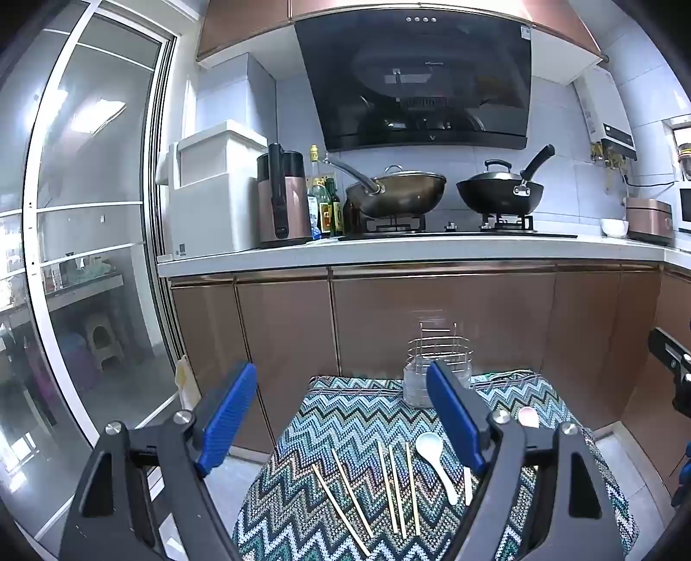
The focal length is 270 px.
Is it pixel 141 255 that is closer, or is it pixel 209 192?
pixel 209 192

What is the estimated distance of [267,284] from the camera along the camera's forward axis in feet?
2.080

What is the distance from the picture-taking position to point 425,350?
0.603 metres

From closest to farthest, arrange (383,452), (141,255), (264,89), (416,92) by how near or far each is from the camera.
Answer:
(383,452), (416,92), (141,255), (264,89)

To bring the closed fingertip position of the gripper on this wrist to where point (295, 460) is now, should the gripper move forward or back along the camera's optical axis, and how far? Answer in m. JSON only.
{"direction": "forward", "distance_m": 0.245}

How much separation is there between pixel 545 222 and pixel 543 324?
720 millimetres

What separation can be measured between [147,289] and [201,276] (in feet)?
1.360

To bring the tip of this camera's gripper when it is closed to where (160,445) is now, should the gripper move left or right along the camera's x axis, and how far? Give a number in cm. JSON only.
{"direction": "left", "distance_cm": 5.6}

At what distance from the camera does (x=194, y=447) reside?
63 mm

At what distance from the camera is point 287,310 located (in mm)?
642

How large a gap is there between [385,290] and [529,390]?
1.391 ft

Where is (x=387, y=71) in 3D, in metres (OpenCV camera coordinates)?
(0.151, -0.724, 0.647)

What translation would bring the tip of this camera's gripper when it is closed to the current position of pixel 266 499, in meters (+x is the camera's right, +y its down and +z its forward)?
(-0.116, 0.284, 0.169)

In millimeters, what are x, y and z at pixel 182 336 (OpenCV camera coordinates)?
(-518, 151, 741)

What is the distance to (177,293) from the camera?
702 mm

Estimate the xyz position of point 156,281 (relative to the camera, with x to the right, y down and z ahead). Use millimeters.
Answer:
(-725, -34, 851)

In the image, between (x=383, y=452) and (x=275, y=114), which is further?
(x=275, y=114)

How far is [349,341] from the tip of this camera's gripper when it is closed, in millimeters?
510

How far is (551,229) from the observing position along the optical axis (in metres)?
0.939

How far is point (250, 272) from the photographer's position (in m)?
0.635

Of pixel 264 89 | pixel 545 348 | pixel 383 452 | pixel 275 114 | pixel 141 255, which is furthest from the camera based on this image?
pixel 275 114

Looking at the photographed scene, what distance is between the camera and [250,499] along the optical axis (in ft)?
0.963

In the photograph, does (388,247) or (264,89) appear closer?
(388,247)

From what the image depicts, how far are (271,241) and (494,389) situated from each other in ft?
2.148

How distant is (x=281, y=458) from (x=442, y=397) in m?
0.401

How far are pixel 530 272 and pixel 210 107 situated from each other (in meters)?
1.212

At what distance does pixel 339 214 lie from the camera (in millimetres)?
1043
